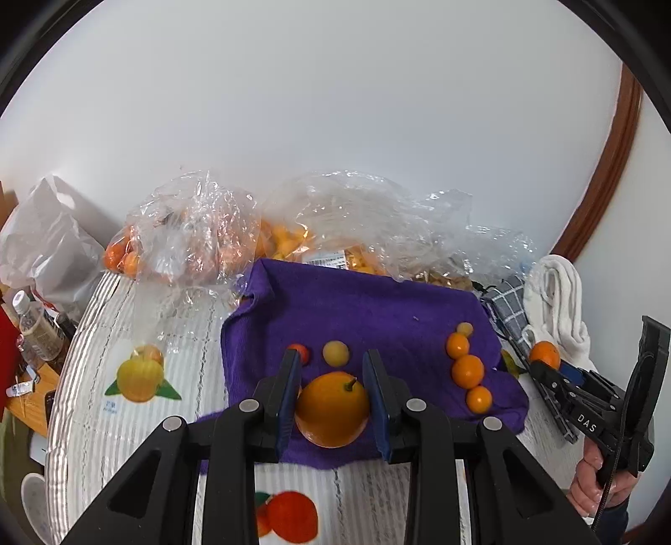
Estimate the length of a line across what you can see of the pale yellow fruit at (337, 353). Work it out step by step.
Actual span ≈ 2.7 cm
Endpoints: (322, 355), (349, 352)
Span in the image = √((349 - 322)² + (355 - 352)²) = 27 px
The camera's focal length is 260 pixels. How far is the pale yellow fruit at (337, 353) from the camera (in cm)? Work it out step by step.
Distance = focal length · actual span / span in the image = 260 · 2.7 / 27 = 26.0 cm
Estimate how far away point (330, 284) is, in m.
0.32
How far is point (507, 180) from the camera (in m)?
0.37
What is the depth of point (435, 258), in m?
0.36
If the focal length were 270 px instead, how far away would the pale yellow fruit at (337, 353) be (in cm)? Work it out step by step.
Distance = focal length · actual span / span in the image = 270 · 2.7 / 27 = 27.0 cm
